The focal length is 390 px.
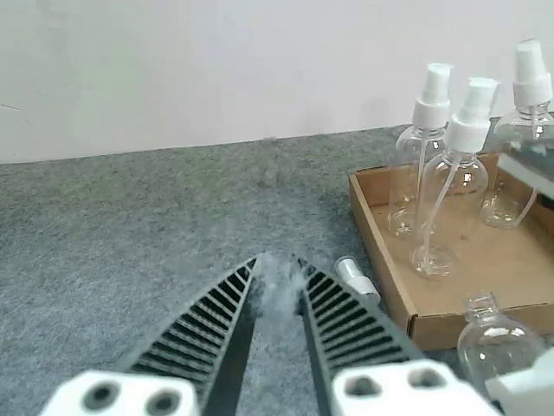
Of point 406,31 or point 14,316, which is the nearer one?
point 14,316

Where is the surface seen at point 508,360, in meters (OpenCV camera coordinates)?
(0.114, 0.075, 0.193)

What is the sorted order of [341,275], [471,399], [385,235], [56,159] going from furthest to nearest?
[56,159] → [385,235] → [341,275] → [471,399]

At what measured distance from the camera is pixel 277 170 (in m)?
0.43

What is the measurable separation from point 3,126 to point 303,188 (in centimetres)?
37.0

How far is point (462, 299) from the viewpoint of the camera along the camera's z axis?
0.28 m

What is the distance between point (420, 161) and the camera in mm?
281

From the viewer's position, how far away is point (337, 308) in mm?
102

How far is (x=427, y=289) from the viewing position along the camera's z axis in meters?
0.28

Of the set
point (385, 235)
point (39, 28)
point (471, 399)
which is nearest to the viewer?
point (471, 399)

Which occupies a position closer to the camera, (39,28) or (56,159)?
(39,28)

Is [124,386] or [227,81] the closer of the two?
[124,386]

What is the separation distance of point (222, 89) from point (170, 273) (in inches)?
8.75

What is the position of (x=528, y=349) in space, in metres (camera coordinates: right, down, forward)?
(0.122, 0.069, 0.190)

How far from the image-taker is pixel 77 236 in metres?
0.37

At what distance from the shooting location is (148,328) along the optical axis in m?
0.29

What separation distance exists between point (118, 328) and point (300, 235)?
162mm

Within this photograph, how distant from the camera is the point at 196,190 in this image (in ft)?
1.36

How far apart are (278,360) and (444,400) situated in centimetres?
19.9

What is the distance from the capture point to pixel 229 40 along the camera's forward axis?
1.341 feet

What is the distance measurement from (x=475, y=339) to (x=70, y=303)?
0.29 metres

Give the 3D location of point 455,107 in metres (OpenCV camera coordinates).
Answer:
(0.208, -0.117, 0.455)

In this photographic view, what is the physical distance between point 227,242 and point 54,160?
0.29 metres
